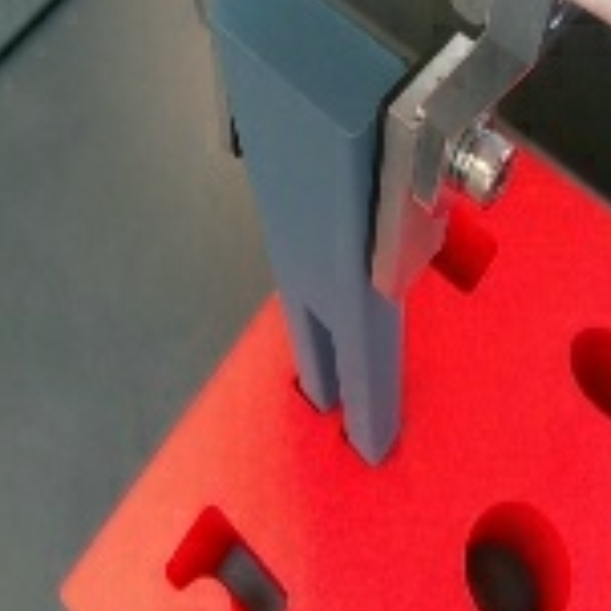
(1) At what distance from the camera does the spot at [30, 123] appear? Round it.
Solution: Roughly 38 cm.
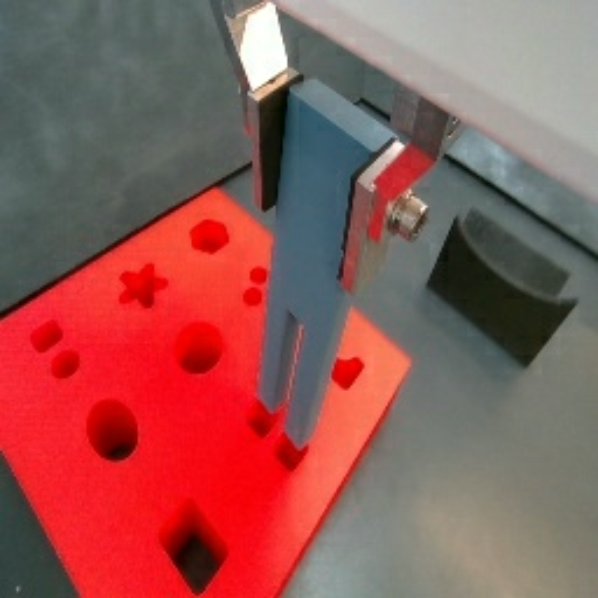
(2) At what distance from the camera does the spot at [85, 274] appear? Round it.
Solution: Roughly 28 cm.
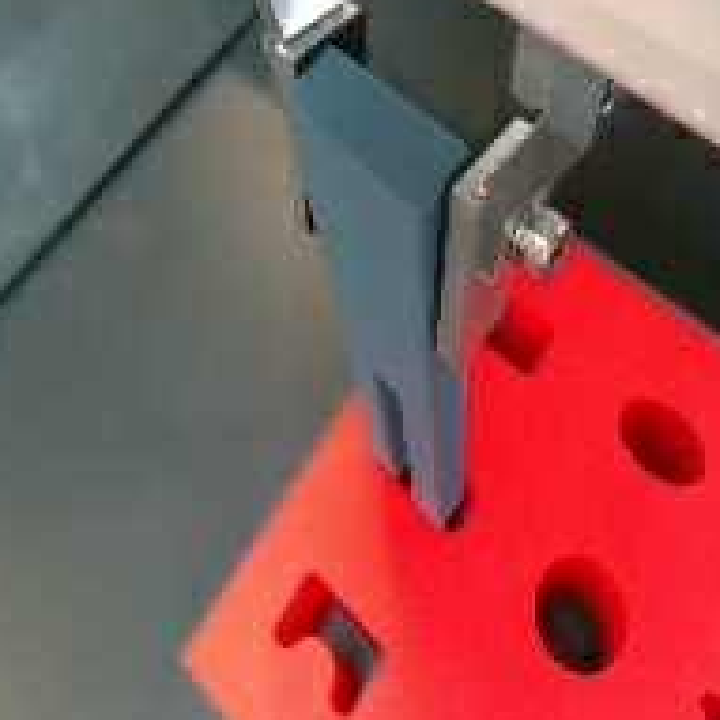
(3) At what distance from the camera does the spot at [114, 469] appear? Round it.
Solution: Roughly 34 cm.
